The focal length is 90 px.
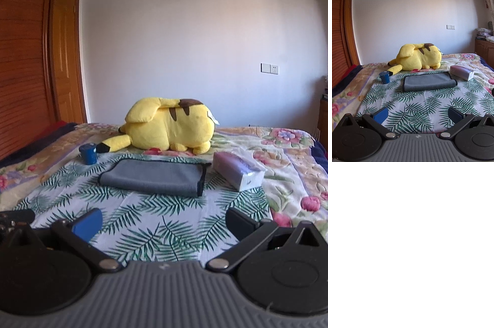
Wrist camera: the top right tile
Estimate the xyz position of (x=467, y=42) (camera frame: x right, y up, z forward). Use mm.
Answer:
(1051, 781, 1480)

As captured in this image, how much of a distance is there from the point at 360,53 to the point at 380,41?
19.49 inches

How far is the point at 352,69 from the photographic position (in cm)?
73.6

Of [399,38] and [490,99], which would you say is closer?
[490,99]

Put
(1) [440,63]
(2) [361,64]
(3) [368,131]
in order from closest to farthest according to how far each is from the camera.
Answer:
(3) [368,131], (1) [440,63], (2) [361,64]

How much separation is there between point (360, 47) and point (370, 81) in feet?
4.48

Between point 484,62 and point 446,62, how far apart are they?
1.555 ft

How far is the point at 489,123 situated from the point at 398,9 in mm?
1780

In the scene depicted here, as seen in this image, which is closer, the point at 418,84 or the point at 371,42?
the point at 418,84

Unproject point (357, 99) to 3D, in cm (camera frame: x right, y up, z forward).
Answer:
(-31.2, -9.9, 44.2)

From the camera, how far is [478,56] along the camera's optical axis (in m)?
0.86

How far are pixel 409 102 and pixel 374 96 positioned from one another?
189mm

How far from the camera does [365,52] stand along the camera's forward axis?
1598 millimetres

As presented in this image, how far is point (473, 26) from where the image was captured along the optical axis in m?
1.30

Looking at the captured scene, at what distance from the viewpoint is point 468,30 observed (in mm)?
1366

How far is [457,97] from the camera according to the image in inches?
14.53

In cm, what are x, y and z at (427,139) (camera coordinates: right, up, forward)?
(1.0, -3.9, 5.3)

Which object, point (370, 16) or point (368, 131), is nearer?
point (368, 131)

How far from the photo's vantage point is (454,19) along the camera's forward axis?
4.259 ft

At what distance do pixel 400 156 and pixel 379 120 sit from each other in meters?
0.08

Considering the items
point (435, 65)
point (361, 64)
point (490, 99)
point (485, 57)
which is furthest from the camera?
point (361, 64)

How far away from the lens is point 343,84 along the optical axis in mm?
537

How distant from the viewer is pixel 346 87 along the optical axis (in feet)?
1.70
